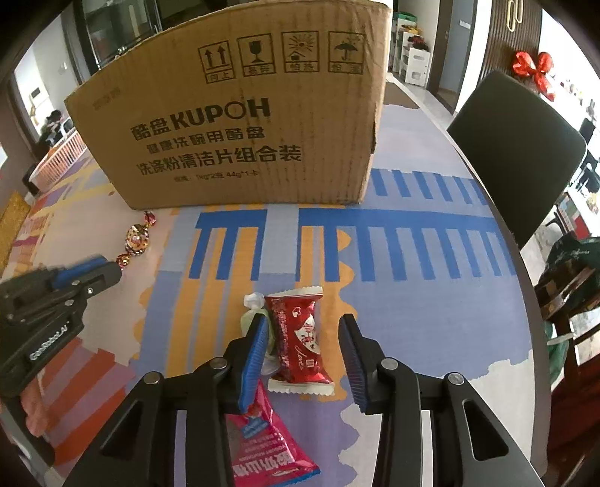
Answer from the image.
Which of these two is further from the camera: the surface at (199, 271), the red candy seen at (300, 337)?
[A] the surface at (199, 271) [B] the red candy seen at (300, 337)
[A] the surface at (199, 271)
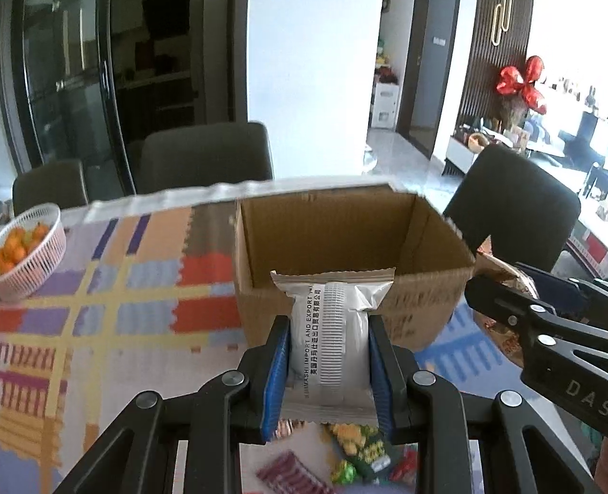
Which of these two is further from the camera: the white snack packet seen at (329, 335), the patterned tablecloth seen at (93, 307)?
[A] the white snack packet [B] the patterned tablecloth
[B] the patterned tablecloth
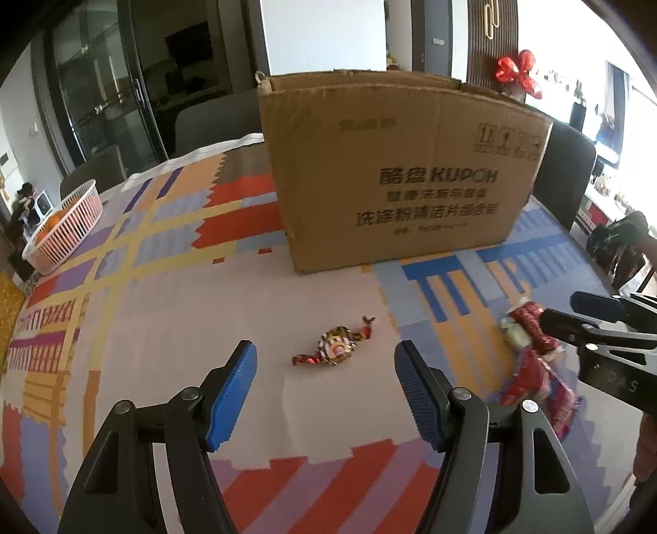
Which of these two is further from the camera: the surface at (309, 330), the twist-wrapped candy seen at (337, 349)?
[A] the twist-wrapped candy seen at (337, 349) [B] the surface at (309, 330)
[B] the surface at (309, 330)
